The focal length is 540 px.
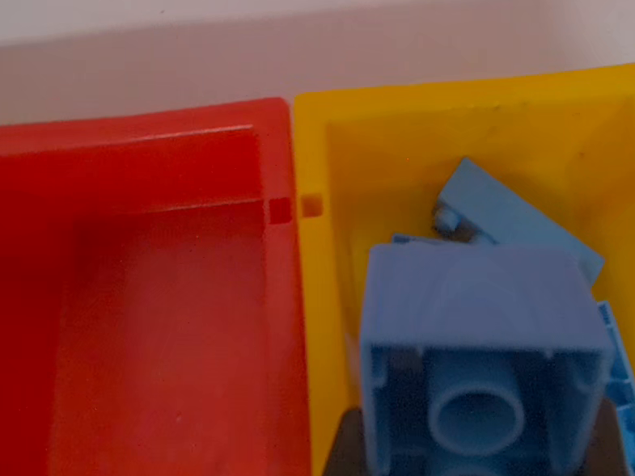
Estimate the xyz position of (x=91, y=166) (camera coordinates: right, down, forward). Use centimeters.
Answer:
(-7.4, -2.4, 19.3)

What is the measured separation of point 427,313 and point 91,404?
7.97 inches

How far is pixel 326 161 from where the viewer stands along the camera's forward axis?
0.545 ft

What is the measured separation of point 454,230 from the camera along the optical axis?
0.21 meters

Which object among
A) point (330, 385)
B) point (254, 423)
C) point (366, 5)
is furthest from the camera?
point (366, 5)

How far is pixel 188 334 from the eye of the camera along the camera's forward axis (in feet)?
0.79

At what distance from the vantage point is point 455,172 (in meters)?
0.21

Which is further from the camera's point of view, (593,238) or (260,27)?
(260,27)

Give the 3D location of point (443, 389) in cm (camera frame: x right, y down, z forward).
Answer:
(1.7, 1.8, 7.3)

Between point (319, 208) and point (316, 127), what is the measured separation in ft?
0.08

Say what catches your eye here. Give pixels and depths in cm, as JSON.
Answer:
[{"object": "blue brick", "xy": [477, 316], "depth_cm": 7.2}]

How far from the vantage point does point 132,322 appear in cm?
24.5

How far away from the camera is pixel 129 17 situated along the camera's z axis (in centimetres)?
27.3

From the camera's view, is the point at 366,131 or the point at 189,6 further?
the point at 189,6

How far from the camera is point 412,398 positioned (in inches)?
3.15

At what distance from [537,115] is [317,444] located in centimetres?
11.4

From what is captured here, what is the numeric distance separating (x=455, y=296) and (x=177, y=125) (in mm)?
124

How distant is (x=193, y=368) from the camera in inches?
9.42
